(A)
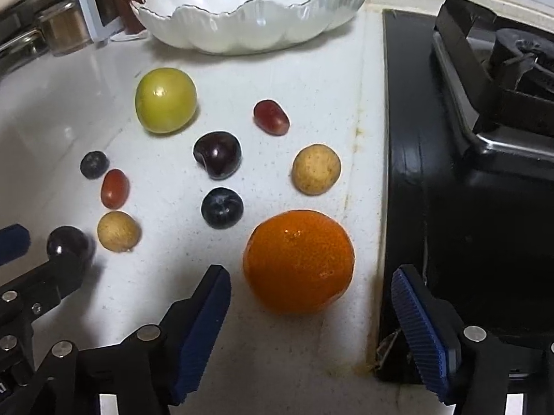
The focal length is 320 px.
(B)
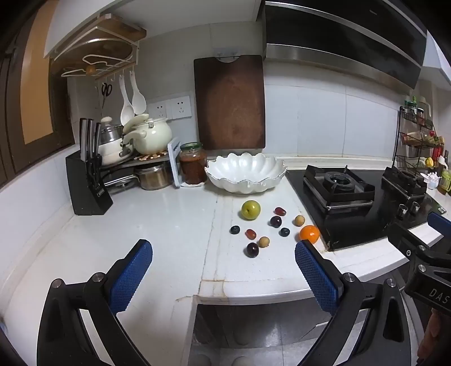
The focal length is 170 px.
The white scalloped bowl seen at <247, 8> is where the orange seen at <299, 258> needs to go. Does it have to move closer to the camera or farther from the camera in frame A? farther
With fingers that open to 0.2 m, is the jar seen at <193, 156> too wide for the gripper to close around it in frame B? no
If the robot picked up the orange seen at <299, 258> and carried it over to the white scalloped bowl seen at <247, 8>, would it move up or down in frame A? up
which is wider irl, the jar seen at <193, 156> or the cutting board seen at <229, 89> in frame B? cutting board
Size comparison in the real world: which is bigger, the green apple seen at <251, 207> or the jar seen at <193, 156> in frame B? jar
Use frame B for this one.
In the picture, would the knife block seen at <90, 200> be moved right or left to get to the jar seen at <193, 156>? right
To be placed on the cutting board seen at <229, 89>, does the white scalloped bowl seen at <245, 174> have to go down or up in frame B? up
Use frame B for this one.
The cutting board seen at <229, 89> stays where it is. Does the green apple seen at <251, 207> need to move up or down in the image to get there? up
